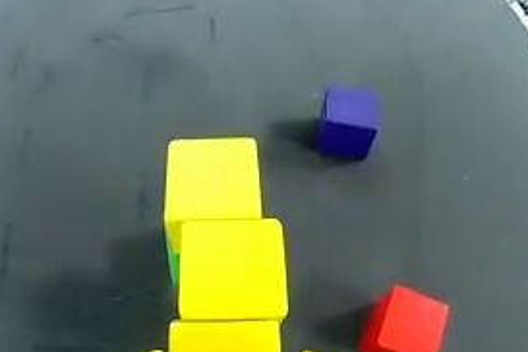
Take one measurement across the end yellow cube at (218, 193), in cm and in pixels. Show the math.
Actual size ≈ 3.0 cm
Edge pixels: (164, 195), (259, 192)
Size in the image = sqrt((259 - 164)^2 + (195 - 192)^2) = 95 px
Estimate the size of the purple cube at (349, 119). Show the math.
Actual size ≈ 4.2 cm
Edge pixels: (343, 157), (355, 88)
Size in the image = sqrt((355 - 343)^2 + (157 - 88)^2) = 70 px
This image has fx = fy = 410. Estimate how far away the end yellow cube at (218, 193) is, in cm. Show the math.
Depth = focal length * actual size / size in the image = 410 * 3.0 / 95 = 12.9 cm
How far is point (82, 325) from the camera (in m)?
0.19
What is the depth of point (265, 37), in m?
0.30
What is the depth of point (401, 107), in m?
0.27
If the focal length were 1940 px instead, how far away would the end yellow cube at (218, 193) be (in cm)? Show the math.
Depth = focal length * actual size / size in the image = 1940 * 3.0 / 95 = 61.3 cm
